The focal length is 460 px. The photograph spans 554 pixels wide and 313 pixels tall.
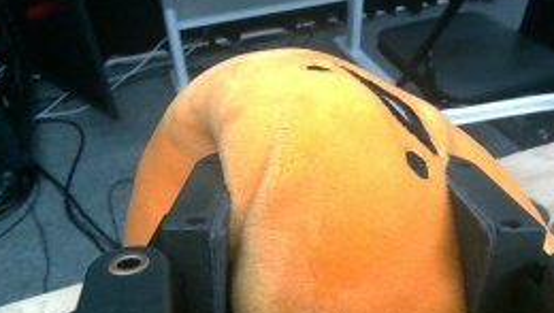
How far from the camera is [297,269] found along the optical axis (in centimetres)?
7.8

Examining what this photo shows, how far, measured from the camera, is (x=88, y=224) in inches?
52.52

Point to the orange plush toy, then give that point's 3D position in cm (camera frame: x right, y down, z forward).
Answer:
[333, 237], at (1.0, 1.4, 8.0)

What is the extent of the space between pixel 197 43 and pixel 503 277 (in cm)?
211.6

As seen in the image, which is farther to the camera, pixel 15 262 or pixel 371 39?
pixel 371 39

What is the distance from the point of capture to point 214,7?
1.738 meters

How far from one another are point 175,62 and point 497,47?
1110 millimetres

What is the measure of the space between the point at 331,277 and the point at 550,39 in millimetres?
1357

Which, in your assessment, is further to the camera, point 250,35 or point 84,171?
point 250,35

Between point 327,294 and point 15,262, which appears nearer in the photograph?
point 327,294

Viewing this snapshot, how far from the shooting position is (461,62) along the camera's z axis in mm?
1095

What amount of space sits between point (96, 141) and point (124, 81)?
1.290ft

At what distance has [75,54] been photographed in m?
1.466

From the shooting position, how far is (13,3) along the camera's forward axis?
1600 millimetres

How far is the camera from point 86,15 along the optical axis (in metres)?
1.316

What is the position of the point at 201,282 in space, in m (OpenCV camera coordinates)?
(-0.012, 0.021, 0.075)

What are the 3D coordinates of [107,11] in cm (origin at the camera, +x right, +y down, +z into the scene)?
(-67.9, -58.1, 189.7)

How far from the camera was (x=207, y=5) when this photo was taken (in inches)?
67.95
